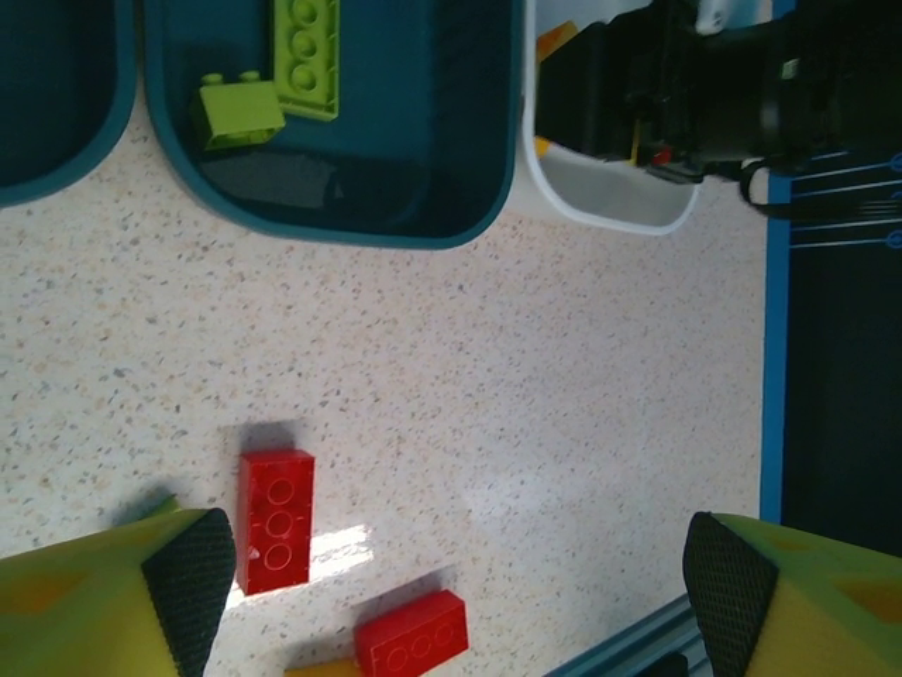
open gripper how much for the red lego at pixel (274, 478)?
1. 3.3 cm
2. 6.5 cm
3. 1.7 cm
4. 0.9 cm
1
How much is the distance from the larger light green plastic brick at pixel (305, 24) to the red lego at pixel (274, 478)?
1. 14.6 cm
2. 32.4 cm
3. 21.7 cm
3
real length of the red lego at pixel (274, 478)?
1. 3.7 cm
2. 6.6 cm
2
